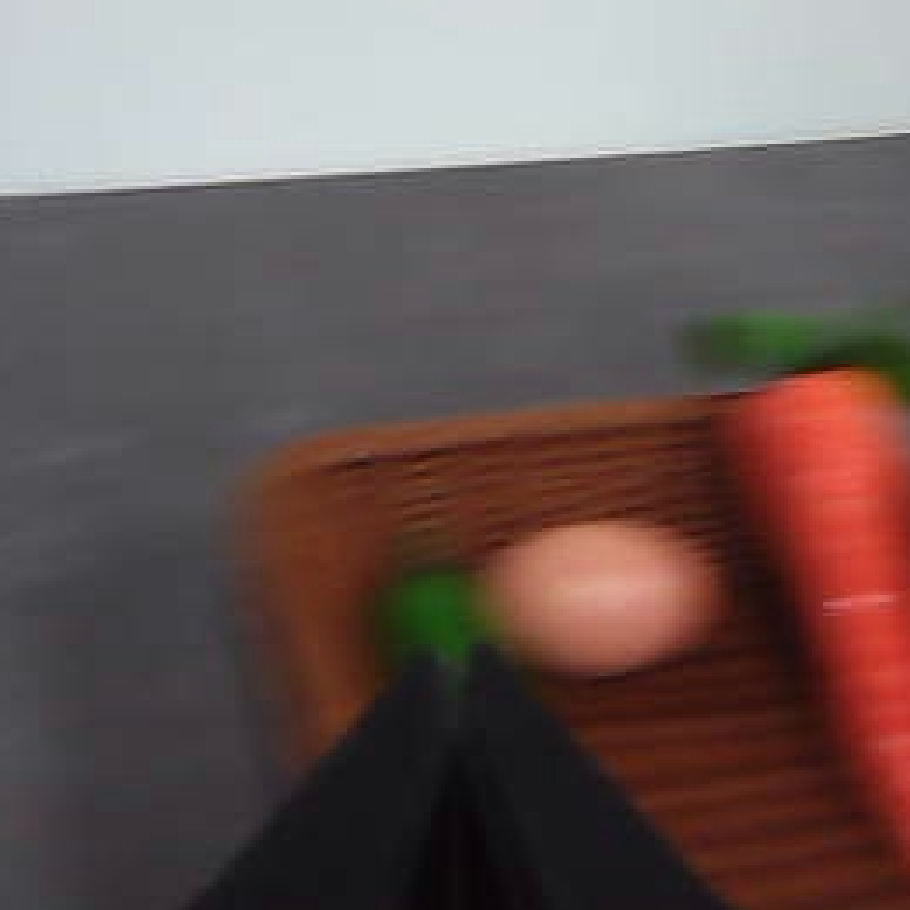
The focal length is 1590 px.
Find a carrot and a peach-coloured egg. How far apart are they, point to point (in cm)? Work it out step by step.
Carrot: at (824, 446), depth: about 44.1 cm
Peach-coloured egg: at (614, 596), depth: about 43.1 cm
Gap across the image: about 7.1 cm
Depth gap = 44.1 - 43.1 = 1.0 cm
Distance = sqrt(gap across the image^2 + depth gap^2) = sqrt(7.1^2 + 1.0^2) = 7.2 cm
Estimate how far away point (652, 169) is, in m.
0.791
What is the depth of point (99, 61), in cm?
70.7
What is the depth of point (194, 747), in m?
0.440
